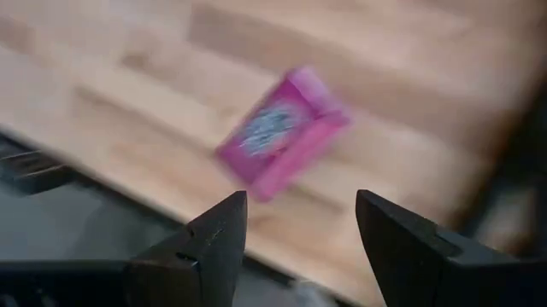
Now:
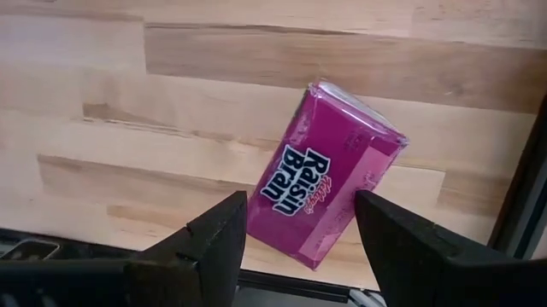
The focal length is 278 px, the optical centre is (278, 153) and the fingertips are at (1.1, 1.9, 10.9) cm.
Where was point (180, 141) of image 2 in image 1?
[192, 104]
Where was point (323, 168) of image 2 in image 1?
[284, 125]
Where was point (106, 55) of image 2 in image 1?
[157, 20]
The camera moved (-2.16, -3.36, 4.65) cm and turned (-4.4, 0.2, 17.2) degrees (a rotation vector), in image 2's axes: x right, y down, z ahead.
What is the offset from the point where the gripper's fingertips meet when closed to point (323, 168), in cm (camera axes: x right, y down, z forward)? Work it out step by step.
Same point in image 1: (284, 125)
Lens distortion: small
Without the rotation = (284, 125) rotated by (4.4, -0.2, -17.2) degrees = (271, 103)
Disparity in y = 103 - 168 = -65 px
Pixels from centre = 103 - 153 = -50 px
Depth = (focal length * move down - pixels from centre * move ahead) / disparity = (278 * (-3.36) - (-50) * 4.65) / (-65) = (-934.08 - (-232.5)) / (-65) = -701.58 / (-65) = 10.8 cm
Right of the camera = (x - centre x) * depth / focal length = (323 - 278) * 10.8 / 278 = 1.7 cm
Down from the camera = (y - centre y) * depth / focal length = (168 - 153) * 10.8 / 278 = 0.6 cm
From the fingertips = (right, down, depth) - fingertips = (1.7, 0.6, 10.8) - (1.1, 1.9, 10.9) = (0.6, -1.3, -0.1) cm
Between the fingers? maybe
